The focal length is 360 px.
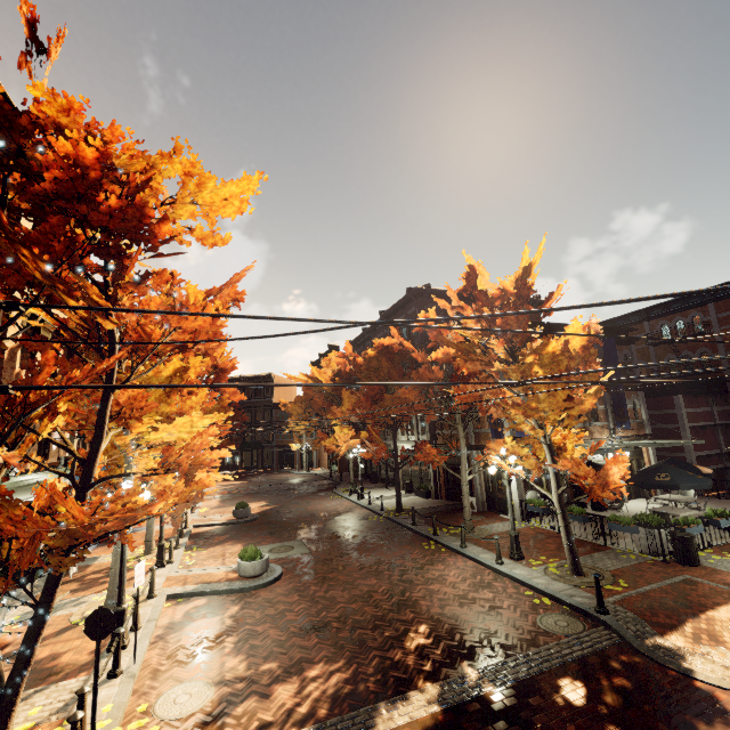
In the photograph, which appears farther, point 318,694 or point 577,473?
point 577,473

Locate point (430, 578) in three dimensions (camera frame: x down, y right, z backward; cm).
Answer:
(678, 208, -1158)

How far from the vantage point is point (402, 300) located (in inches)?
1065

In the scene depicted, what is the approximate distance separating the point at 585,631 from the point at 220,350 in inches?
1056

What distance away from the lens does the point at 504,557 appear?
12758 millimetres

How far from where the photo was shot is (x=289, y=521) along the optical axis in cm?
2048

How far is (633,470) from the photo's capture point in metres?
20.8

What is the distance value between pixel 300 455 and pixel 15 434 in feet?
157

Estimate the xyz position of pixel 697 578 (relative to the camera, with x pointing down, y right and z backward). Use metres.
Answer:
(5.95, 9.25, -10.16)

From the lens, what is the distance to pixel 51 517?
16.8 feet

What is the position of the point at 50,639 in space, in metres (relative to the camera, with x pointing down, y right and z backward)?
(6.78, -7.77, -9.02)

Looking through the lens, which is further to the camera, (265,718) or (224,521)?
(224,521)

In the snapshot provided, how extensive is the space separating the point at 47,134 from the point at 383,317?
25.5 m

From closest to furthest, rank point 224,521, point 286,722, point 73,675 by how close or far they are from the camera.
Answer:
point 286,722
point 73,675
point 224,521

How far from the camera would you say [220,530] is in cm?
1933

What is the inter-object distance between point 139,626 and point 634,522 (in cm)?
1513

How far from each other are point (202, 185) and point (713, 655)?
13559mm

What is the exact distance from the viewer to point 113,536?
6.20m

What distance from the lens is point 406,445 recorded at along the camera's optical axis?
26875mm

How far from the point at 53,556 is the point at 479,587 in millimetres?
10300

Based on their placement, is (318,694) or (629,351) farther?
(629,351)

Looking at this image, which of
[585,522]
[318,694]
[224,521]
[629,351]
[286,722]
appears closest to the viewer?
[286,722]

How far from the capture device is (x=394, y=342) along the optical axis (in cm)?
1834
